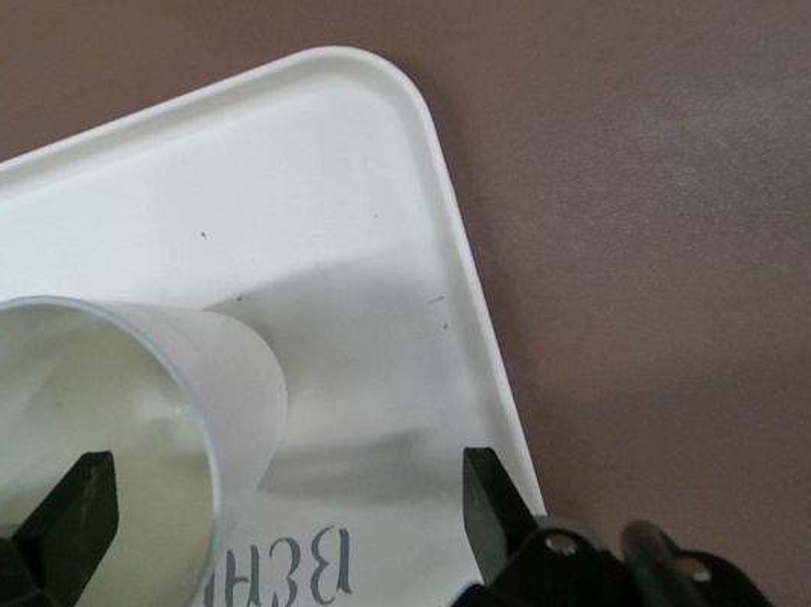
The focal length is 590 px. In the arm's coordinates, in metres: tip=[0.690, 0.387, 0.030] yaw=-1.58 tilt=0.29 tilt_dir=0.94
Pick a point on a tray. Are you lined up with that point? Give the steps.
Tray: at (294, 168)
Where the gripper would land: (289, 458)
Offset right in the image ≈ -0.006 m
Offset up in the image ≈ 0.087 m
Image right, in the arm's axes = (cos(yaw), sin(yaw)) = (cos(-1.58), sin(-1.58)) = (-0.009, -1.000)
Image up, in the arm's axes = (-sin(yaw), cos(yaw)) = (1.000, -0.009)
Move = offset right × image right + offset up × image up = -0.006 × (-0.009, -1.000) + 0.087 × (1.000, -0.009) = (0.087, 0.005) m
Target = tip + move = (0.690, 0.387) + (0.087, 0.005) = (0.777, 0.392) m
Distance to move = √(0.087² + 0.005²) = 0.087 m
Lined up (within 0.02 m)? 0.087 ≥ 0.02, so no
